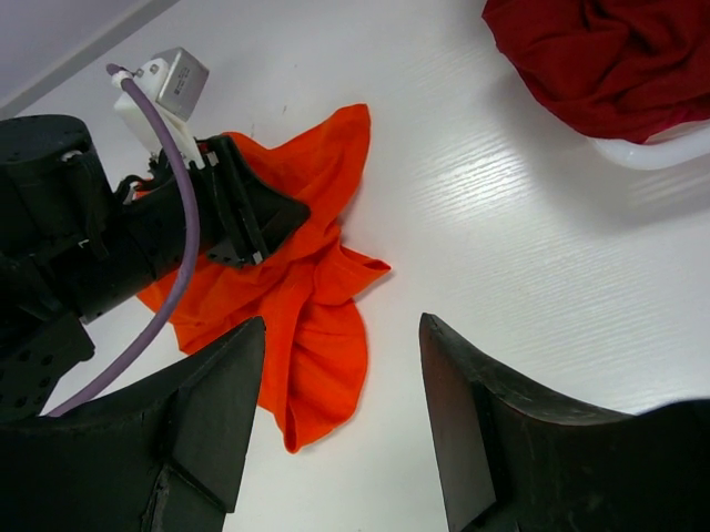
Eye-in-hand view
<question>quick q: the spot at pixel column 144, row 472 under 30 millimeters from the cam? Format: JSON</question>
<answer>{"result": false}</answer>
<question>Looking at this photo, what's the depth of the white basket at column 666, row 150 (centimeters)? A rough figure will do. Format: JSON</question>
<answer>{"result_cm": 25}</answer>
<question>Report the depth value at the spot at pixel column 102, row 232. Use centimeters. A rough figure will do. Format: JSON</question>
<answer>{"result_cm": 25}</answer>
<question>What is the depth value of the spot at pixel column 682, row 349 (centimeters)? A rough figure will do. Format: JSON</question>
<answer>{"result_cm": 33}</answer>
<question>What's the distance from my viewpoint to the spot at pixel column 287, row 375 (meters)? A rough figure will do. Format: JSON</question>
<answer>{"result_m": 0.40}</answer>
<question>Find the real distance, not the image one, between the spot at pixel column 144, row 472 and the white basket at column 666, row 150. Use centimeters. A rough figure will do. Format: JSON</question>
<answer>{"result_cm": 29}</answer>
